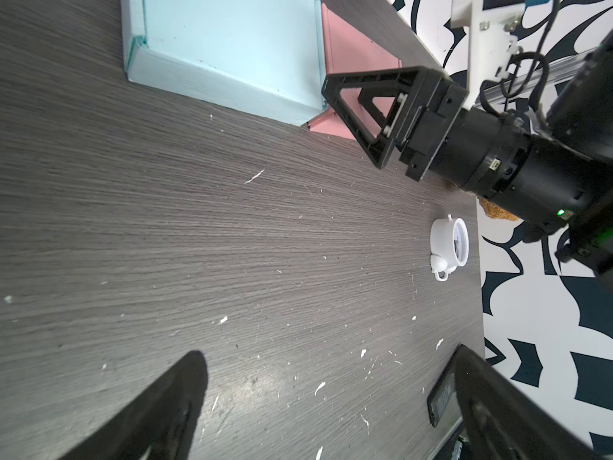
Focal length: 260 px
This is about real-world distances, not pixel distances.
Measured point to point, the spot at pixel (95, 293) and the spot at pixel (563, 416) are 92.3 cm apart.
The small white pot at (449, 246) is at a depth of 44.1 cm.
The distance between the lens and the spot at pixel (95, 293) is 16.7 cm.
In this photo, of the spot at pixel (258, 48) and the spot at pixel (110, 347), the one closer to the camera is the spot at pixel (110, 347).
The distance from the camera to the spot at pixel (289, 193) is 26.2 cm.
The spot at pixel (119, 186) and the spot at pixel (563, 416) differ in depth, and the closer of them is the spot at pixel (119, 186).
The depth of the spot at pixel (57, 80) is 15.9 cm.
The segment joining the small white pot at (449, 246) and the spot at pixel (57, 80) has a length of 50.2 cm.
